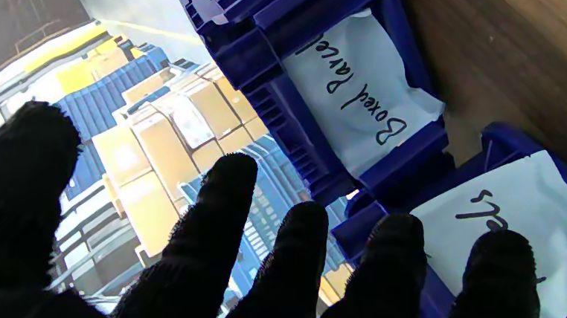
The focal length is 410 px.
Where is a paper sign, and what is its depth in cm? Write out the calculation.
Position in the image: (368, 108)
Edge pixels: (317, 121), (401, 59)
Apparent size = √((401 − 317)² + (121 − 59)²) = 104 px
Physical size ≈ 8.4 cm
Distance = focal length × physical size ÷ apparent size = 410 × 8.4 ÷ 104 = 33.1 cm
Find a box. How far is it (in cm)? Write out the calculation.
Position in the image: (143, 199)
Edge pixels: (131, 224), (171, 203)
Apparent size = √((171 − 131)² + (224 − 203)²) = 45 px
Physical size ≈ 5.7 cm
Distance = focal length × physical size ÷ apparent size = 410 × 5.7 ÷ 45 = 51.9 cm
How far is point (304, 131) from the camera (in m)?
0.322
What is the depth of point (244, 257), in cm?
49.7
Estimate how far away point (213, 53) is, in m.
0.285
